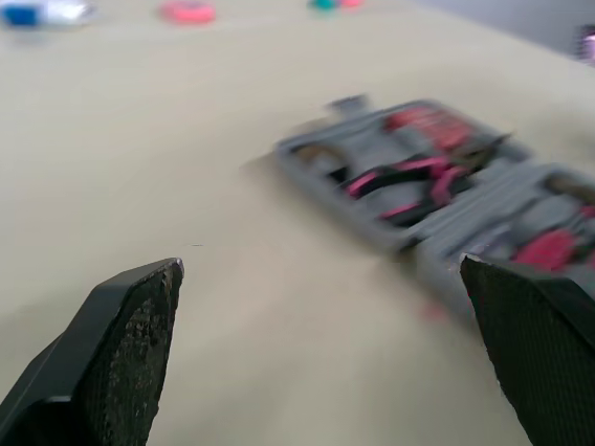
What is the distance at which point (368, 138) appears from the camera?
0.323m

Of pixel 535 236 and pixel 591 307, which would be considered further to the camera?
pixel 535 236

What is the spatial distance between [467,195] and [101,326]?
0.256 meters

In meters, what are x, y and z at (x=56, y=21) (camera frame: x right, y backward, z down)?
(-0.270, -0.450, -0.225)

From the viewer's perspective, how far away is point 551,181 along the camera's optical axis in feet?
1.049

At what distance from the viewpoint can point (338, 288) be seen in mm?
210

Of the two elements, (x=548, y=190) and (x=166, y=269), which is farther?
(x=548, y=190)

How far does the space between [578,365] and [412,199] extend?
20.6 centimetres

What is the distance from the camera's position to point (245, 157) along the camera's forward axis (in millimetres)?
287

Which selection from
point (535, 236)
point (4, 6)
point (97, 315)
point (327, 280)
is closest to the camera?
point (97, 315)

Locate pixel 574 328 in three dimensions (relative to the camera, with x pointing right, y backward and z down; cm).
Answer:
(4.3, -6.5, 1.7)

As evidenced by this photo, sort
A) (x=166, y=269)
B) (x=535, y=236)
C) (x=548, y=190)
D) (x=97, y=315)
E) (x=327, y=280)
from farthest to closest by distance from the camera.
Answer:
(x=548, y=190)
(x=535, y=236)
(x=327, y=280)
(x=166, y=269)
(x=97, y=315)

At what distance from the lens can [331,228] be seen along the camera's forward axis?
0.243m

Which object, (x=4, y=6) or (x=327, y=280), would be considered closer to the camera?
(x=327, y=280)

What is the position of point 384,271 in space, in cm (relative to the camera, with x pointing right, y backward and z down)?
(4.7, -22.4, 2.6)

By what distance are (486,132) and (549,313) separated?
33.0cm

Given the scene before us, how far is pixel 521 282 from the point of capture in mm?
78

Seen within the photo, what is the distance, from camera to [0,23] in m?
0.430

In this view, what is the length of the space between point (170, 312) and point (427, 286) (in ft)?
0.528

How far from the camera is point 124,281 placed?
7.7cm

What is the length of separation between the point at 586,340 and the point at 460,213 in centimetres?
20.2

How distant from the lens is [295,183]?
271 mm
